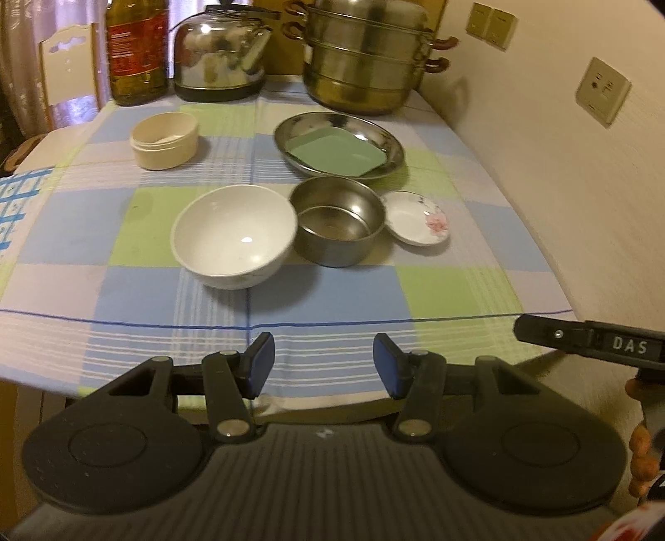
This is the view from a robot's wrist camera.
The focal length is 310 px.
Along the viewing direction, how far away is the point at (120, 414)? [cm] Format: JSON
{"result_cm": 5.5}
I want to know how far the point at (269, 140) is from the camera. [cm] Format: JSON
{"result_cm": 51.4}
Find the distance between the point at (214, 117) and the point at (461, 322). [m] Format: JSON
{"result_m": 0.574}
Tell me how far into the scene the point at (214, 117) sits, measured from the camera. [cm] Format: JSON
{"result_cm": 55.2}
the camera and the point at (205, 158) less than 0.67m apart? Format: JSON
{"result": true}
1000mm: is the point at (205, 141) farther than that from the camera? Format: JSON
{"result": false}
